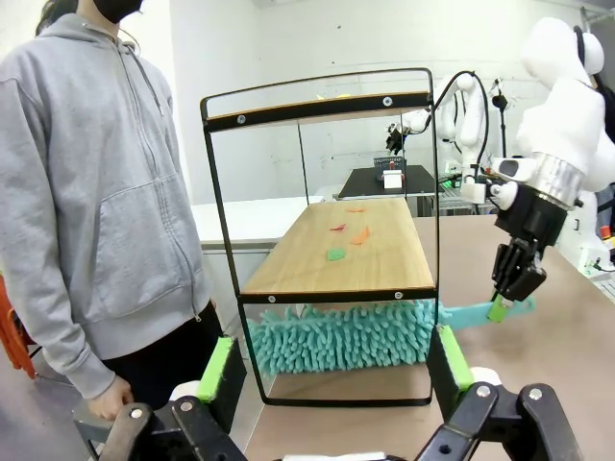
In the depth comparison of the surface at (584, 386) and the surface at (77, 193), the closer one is the surface at (584, 386).
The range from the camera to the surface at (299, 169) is 3.430 m.
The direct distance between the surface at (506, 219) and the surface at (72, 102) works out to 0.603 m.
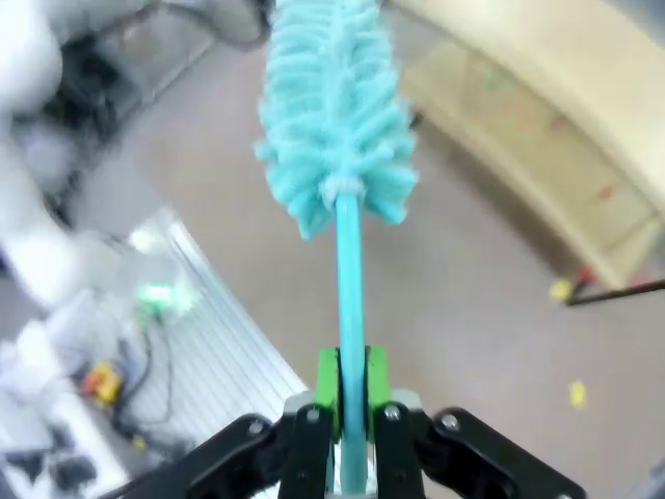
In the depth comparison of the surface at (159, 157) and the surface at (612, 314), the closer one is the surface at (612, 314).
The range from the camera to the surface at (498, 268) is 0.515 m.
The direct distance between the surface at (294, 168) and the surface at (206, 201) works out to 0.579 m.
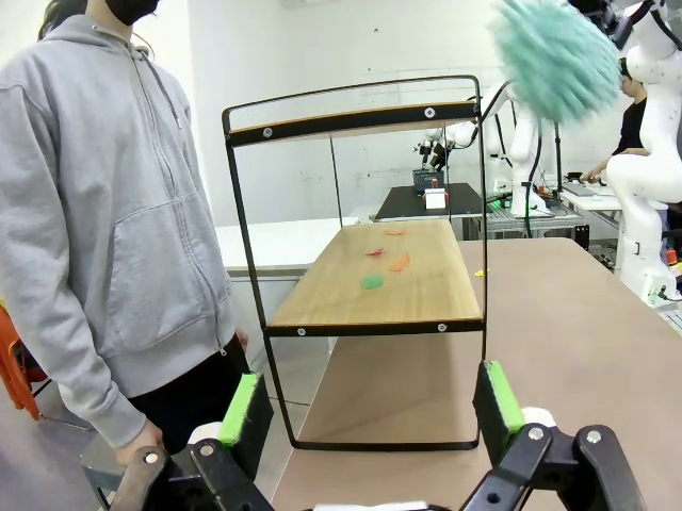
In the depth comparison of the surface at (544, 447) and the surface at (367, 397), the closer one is the surface at (544, 447).
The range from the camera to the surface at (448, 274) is 0.421 m.
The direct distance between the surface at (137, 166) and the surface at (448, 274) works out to 0.427 m.
